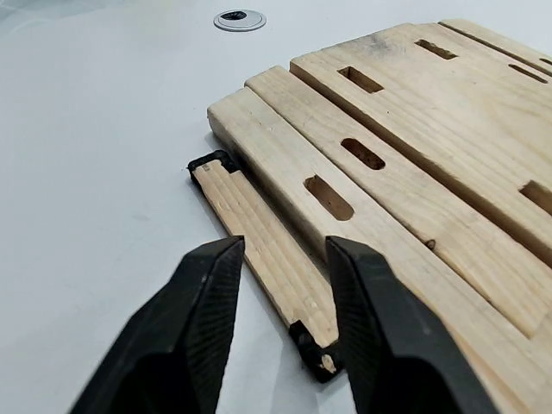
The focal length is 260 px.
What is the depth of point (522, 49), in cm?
22.0
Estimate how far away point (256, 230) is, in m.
0.137
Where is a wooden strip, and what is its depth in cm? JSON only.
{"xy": [297, 289], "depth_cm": 11.9}
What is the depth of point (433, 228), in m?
0.121
